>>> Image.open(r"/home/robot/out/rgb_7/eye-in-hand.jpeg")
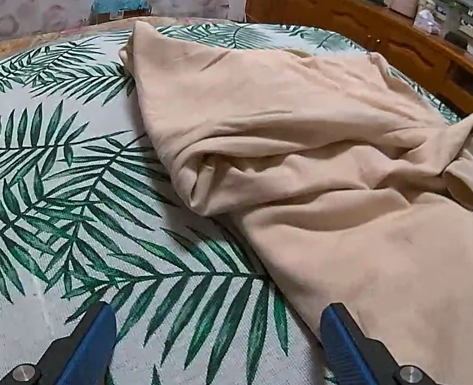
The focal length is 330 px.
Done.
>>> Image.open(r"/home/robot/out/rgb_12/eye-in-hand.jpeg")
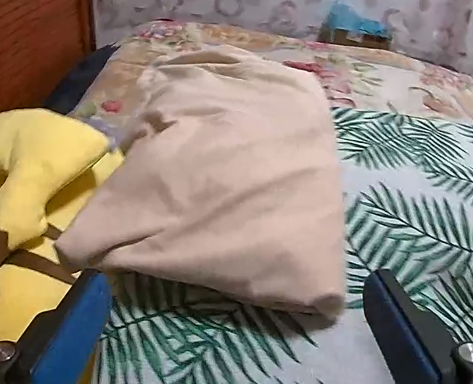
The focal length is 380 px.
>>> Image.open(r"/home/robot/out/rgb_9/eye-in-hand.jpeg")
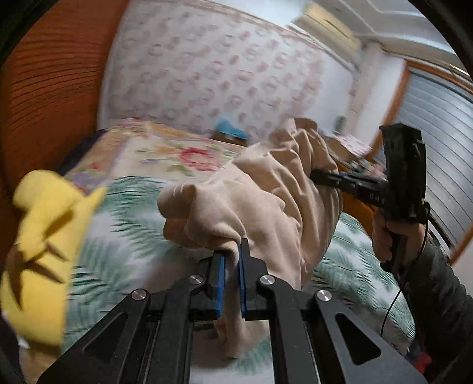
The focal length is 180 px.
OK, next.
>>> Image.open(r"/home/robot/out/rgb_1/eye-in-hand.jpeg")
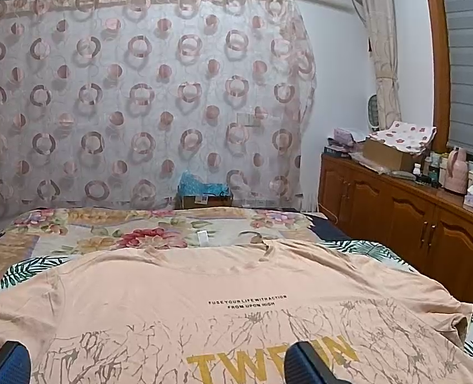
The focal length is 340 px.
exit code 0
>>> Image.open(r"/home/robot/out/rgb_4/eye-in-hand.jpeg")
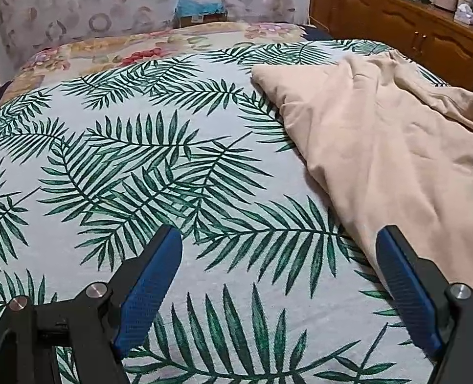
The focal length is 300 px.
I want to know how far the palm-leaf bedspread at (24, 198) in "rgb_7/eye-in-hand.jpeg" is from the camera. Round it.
15 cm.

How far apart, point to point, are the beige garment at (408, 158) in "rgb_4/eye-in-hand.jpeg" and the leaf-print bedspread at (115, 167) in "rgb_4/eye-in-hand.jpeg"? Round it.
26 cm.

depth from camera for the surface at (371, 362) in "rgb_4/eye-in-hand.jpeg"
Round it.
14 cm.

